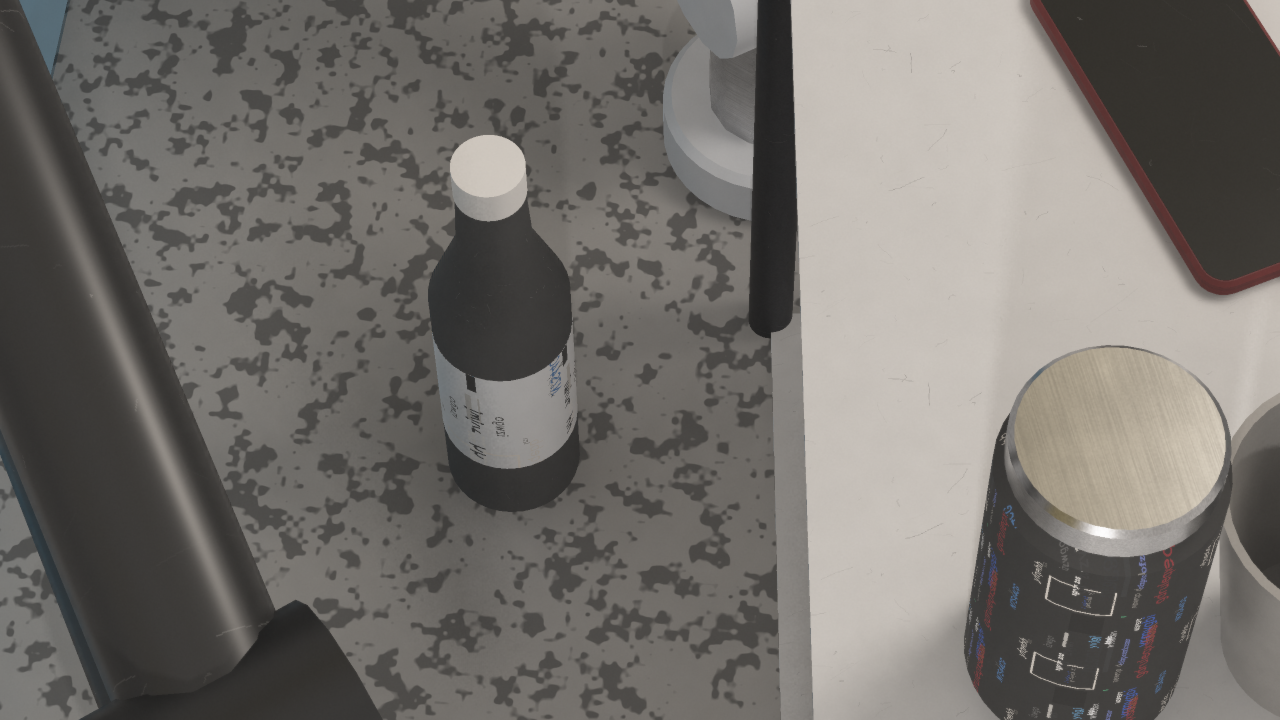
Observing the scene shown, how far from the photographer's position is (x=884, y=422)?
3.772 ft

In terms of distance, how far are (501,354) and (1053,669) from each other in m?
0.402

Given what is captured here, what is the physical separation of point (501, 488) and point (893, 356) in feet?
1.151

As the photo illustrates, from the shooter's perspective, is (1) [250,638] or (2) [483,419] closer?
(1) [250,638]

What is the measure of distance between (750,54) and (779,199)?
88 millimetres

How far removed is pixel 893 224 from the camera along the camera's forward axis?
3.912 feet

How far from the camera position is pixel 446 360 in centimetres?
140.1

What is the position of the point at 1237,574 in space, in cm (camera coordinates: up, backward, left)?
(-6.6, -102.5, -18.5)

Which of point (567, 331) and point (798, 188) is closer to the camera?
point (798, 188)

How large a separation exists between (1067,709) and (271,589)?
0.516 meters

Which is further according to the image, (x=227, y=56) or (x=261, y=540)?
(x=227, y=56)

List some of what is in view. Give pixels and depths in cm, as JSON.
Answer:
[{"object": "jar", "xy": [1097, 537], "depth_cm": 96.3}]

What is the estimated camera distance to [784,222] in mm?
1457

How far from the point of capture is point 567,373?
4.670 ft

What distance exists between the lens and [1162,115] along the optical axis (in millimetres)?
1205

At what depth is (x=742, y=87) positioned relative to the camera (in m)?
1.520

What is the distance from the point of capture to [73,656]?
145.8cm

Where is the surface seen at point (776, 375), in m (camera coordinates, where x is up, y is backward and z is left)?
(-0.007, -1.522, -0.063)
